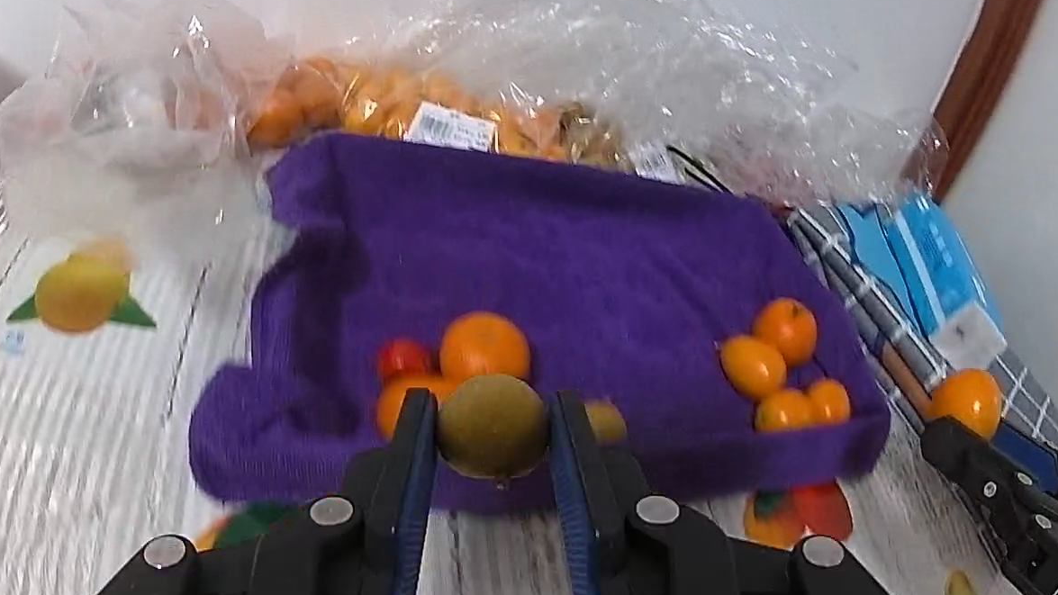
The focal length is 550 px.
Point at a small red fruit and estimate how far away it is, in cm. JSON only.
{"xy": [402, 357], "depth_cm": 23.0}
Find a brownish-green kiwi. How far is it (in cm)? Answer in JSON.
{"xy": [492, 430], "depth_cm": 11.0}
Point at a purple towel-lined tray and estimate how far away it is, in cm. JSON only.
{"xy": [622, 276], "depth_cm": 34.1}
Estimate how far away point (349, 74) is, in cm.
39.0
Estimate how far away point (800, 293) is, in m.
0.341
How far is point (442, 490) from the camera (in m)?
0.197
